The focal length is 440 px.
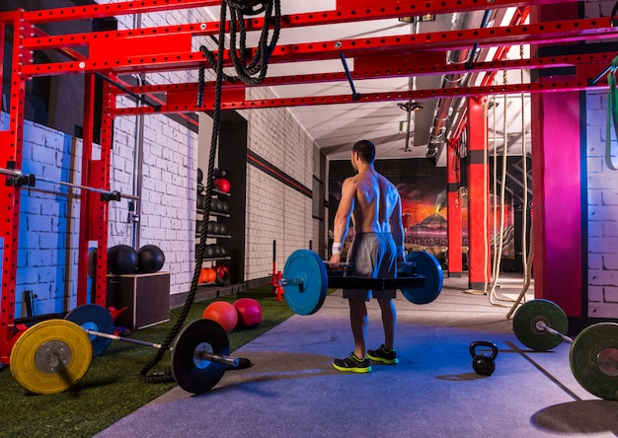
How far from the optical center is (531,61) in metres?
2.98

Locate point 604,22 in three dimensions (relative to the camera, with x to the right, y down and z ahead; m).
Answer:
(1.50, -1.00, 2.21)

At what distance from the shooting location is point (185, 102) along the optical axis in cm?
367

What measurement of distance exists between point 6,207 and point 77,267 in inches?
46.0

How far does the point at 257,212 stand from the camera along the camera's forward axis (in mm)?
8500

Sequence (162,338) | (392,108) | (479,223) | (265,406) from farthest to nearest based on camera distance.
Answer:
(392,108) → (479,223) → (162,338) → (265,406)

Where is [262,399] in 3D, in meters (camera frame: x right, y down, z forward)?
(-0.24, 0.91, 2.20)

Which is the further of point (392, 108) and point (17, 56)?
point (392, 108)

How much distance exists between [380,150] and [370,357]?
40.3 feet

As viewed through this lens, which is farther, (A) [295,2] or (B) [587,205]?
(A) [295,2]

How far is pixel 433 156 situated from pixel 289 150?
6442 mm

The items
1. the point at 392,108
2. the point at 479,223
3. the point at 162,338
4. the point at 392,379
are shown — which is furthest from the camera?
the point at 392,108

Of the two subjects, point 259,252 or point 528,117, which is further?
point 528,117

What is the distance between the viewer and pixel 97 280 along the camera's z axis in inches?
141

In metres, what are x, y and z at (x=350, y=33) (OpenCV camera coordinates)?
(0.65, -2.87, 6.72)

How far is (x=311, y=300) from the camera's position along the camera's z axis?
7.98ft

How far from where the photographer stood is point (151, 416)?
1947mm

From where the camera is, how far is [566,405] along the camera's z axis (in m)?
2.15

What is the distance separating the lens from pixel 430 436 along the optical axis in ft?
5.78

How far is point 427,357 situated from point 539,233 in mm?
1703

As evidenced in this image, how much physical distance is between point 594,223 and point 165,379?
3.54 m

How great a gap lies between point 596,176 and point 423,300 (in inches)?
76.5

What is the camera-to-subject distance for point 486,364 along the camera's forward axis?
263cm
